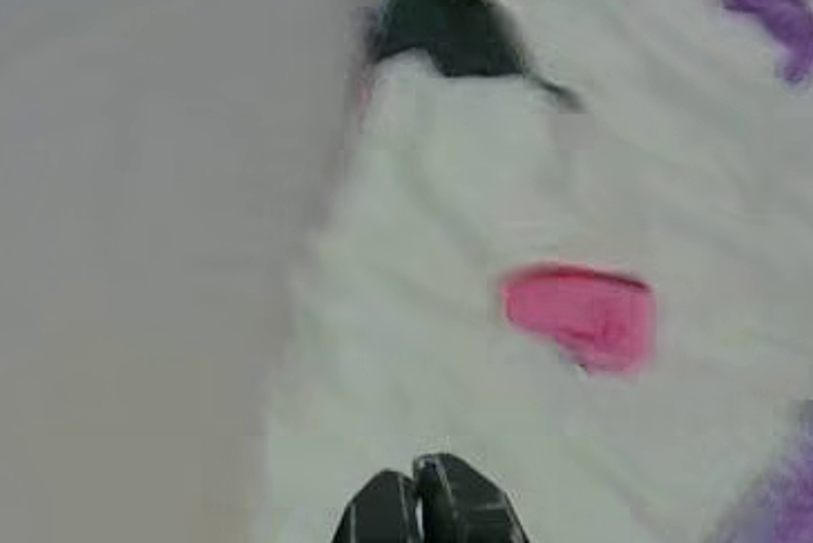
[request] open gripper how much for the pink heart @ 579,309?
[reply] 6.7 centimetres
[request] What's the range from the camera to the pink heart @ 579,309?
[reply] 39.6 centimetres
